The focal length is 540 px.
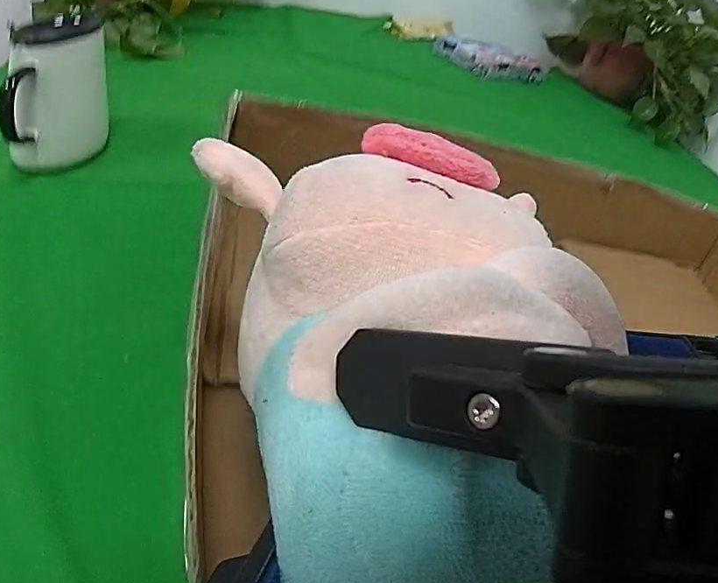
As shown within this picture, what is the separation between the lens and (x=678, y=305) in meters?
0.397

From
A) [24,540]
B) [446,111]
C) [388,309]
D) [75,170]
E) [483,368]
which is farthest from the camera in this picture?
[446,111]

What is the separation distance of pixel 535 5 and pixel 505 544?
1230 millimetres

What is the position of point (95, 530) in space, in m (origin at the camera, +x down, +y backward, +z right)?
(0.090, -0.182, -0.111)

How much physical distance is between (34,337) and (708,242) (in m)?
0.552

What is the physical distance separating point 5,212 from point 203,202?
0.154 metres

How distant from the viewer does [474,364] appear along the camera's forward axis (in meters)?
0.071

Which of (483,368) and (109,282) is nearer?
(483,368)

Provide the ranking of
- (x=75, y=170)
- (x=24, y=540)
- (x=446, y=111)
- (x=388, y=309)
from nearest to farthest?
1. (x=388, y=309)
2. (x=24, y=540)
3. (x=75, y=170)
4. (x=446, y=111)

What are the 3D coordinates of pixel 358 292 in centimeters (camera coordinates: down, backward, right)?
(0.0, -10.9, 0.0)

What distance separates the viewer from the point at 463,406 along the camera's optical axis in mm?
69

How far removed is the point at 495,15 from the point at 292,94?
0.708 m

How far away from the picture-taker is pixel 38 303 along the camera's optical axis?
26.9cm

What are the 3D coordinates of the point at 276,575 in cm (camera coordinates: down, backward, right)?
(5.0, -8.7, -1.7)

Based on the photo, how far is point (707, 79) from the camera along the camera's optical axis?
804 millimetres

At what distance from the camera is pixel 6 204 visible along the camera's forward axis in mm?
333

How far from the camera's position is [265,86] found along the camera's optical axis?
0.585 m

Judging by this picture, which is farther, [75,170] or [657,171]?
[657,171]

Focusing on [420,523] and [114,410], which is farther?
[114,410]

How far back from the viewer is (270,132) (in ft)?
1.173

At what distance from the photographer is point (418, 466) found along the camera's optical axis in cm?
7.9

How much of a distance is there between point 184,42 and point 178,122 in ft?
0.995

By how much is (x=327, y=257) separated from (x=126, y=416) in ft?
0.547
